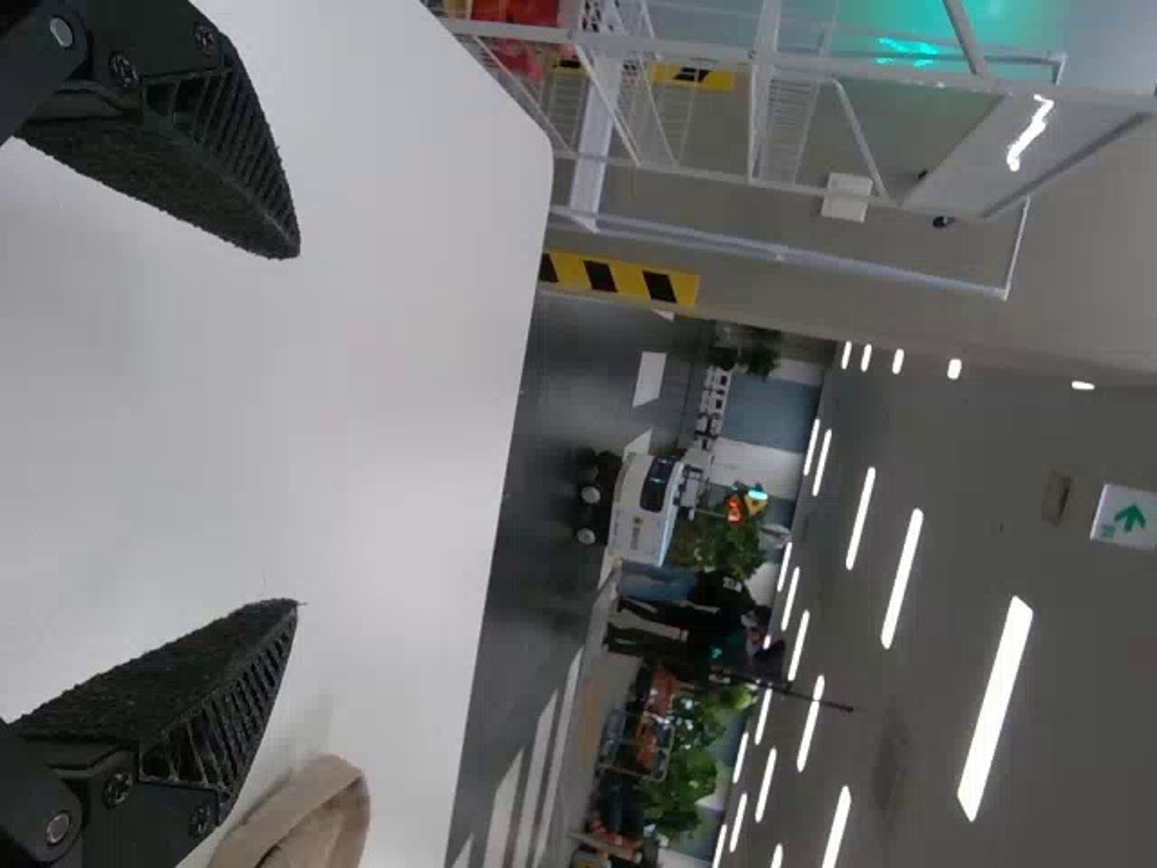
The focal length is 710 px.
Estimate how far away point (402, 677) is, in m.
0.50
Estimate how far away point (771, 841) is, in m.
8.05
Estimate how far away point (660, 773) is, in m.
8.72
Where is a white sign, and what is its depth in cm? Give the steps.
Position in the image: (1125, 518)
Opposite edges: (1122, 544), (1133, 489)
Span in the image = √((1133 - 1122)² + (544 - 489)²) = 56 px
Physical span ≈ 21.8 cm
Distance = focal length × physical span / span in the image = 710 × 21.8 / 56 = 276.4 cm
